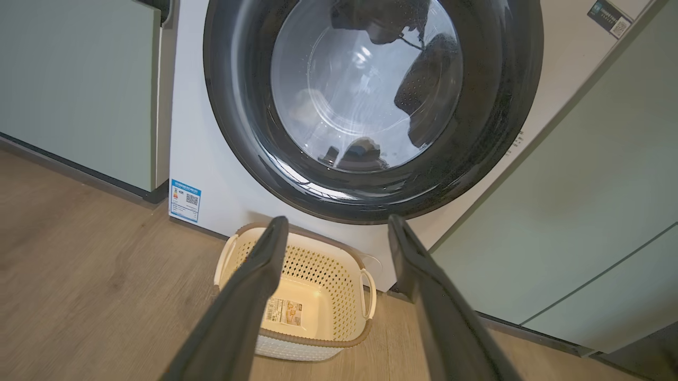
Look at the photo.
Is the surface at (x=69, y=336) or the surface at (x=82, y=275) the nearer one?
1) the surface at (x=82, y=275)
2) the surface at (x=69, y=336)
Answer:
2
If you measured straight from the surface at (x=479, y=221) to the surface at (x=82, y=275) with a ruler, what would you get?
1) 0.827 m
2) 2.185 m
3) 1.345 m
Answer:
1
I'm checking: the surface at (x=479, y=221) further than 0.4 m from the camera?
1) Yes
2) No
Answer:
1
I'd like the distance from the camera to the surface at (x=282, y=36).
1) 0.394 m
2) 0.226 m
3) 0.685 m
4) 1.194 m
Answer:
1
